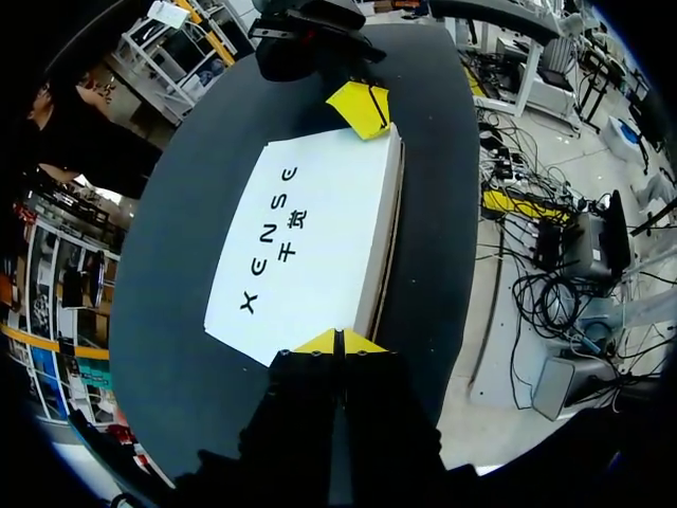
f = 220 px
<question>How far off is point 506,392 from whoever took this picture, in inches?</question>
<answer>21.7in</answer>
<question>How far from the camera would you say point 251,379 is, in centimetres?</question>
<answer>18.1cm</answer>
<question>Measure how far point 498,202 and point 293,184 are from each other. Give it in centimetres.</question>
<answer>102.4cm</answer>
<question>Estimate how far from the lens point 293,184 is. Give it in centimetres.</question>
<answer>16.9cm</answer>
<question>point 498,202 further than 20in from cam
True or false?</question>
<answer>True</answer>
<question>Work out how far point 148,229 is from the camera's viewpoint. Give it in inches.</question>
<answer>12.9in</answer>
